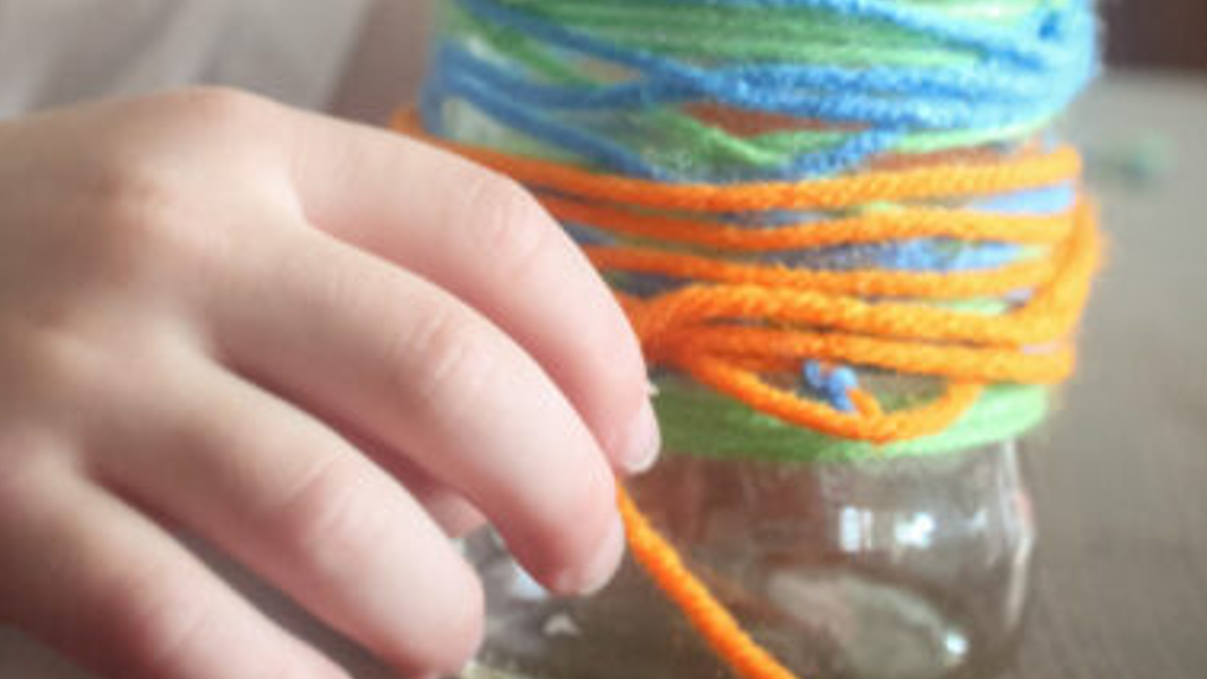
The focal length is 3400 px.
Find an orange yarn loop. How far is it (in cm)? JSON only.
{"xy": [837, 305], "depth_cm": 36.7}
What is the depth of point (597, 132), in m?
0.38
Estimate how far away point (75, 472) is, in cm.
32.3
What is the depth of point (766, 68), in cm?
36.9
